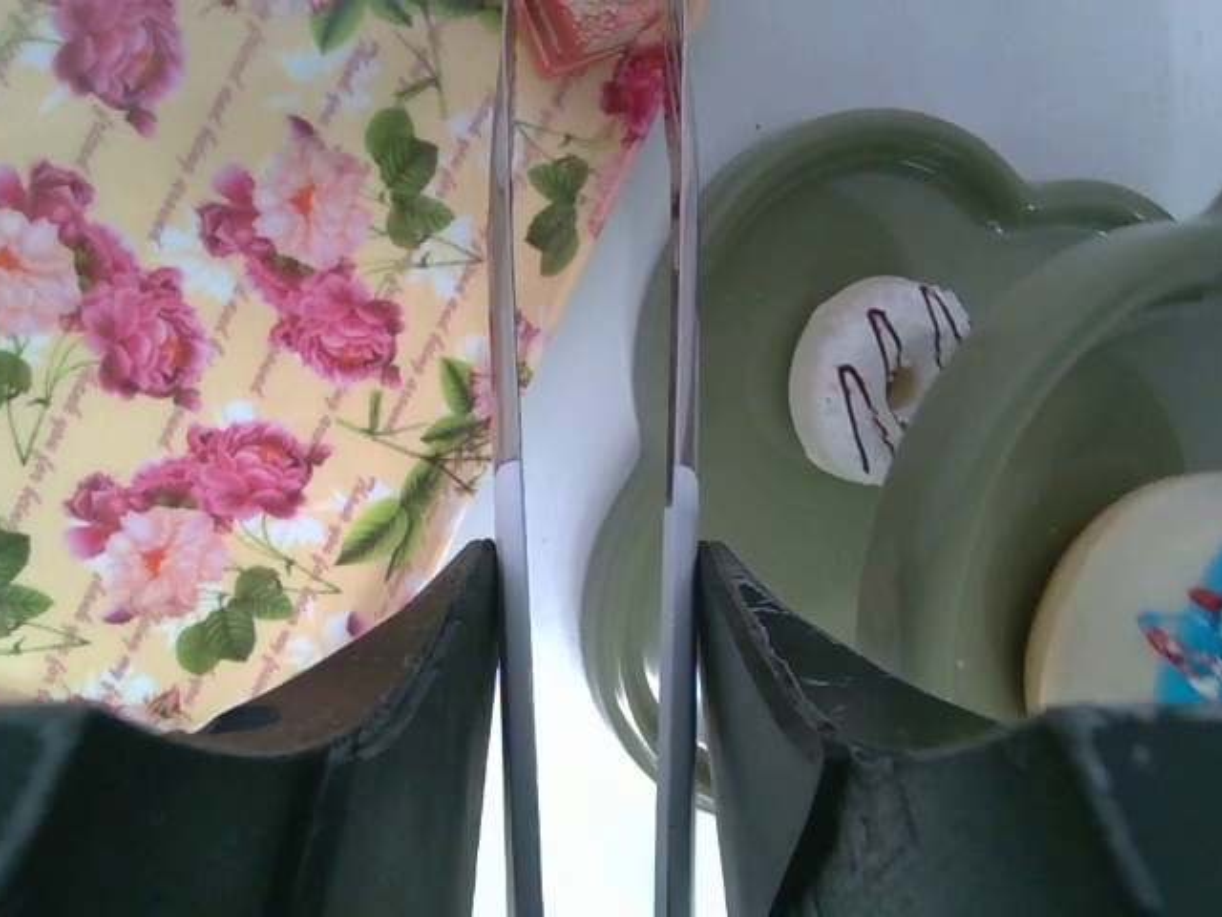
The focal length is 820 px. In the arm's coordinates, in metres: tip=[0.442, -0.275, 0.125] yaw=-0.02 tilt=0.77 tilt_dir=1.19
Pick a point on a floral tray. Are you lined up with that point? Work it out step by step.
Floral tray: at (140, 228)
Going straight down, the gripper lands at: (493, 469)
Gap right in the image ≈ -0.087 m
Gap up in the image ≈ 0.067 m
Image right, in the arm's axes = (cos(yaw), sin(yaw)) = (cos(-0.02), sin(-0.02)) = (1.000, -0.020)
Image up, in the arm's axes = (-sin(yaw), cos(yaw)) = (0.020, 1.000)
Move = gap right × image right + gap up × image up = -0.087 × (1.000, -0.020) + 0.067 × (0.020, 1.000) = (-0.086, 0.069) m
Goal = tip + move = (0.442, -0.275) + (-0.086, 0.069) = (0.356, -0.206) m
Length of the move = √((-0.086)² + 0.069²) = 0.110 m
Lined up (within 0.02 m)? 0.110 ≥ 0.02, so no
